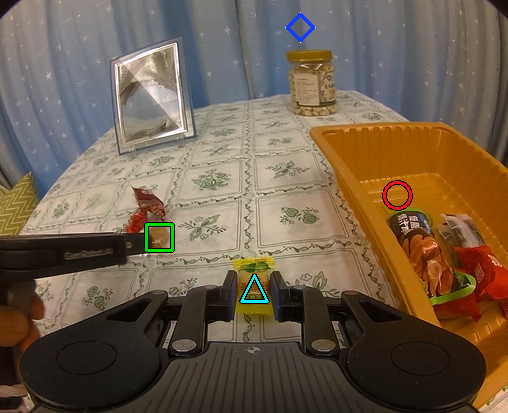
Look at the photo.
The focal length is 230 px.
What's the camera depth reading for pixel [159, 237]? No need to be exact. 0.22 m
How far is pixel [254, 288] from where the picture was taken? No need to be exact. 0.13 m
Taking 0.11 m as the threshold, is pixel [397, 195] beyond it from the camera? yep
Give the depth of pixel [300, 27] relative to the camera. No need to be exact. 0.53 m
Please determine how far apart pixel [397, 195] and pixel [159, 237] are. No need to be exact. 0.26 m
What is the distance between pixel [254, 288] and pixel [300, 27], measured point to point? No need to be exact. 0.75 m
